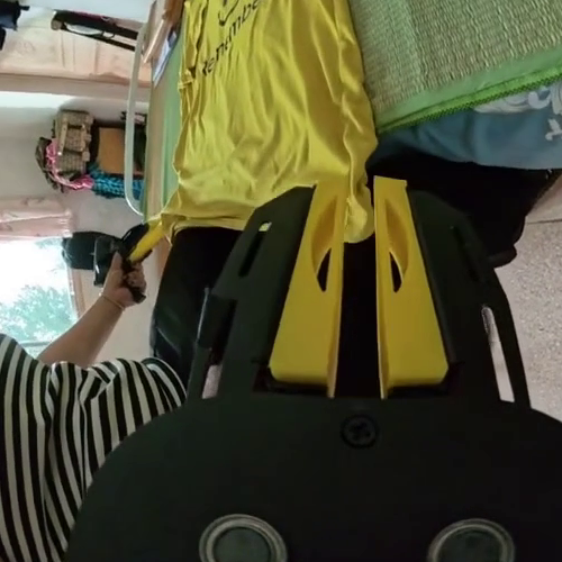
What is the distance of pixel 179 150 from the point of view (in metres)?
0.732

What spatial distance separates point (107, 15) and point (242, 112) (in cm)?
148.6

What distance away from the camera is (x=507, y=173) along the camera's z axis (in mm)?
339

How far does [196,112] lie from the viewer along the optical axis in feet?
2.164

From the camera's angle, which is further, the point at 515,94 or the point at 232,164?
the point at 232,164

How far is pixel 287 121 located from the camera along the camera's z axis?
35.8 centimetres

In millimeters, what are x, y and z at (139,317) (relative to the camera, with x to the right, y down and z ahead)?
(-1599, 470, 3543)

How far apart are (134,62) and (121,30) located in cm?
33.4

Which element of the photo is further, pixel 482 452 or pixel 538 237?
pixel 538 237

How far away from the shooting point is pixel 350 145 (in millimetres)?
256

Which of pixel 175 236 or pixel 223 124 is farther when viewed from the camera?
pixel 175 236

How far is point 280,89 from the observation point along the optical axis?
359 millimetres

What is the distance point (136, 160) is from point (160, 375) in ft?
8.880

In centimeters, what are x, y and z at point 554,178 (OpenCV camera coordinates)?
(60.2, -19.5, 49.2)

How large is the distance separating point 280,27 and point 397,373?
46.6cm

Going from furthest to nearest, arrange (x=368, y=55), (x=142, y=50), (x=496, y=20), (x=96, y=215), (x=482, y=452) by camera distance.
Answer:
(x=96, y=215), (x=142, y=50), (x=368, y=55), (x=496, y=20), (x=482, y=452)

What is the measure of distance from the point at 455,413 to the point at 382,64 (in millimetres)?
295

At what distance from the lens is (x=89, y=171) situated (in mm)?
2430

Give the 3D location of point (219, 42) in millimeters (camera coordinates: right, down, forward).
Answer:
(-162, -487, 546)

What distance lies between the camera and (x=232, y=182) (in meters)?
0.501

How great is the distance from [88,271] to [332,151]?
3618 mm

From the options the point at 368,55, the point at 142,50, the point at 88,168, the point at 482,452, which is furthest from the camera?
the point at 88,168

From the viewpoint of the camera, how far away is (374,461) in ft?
0.162
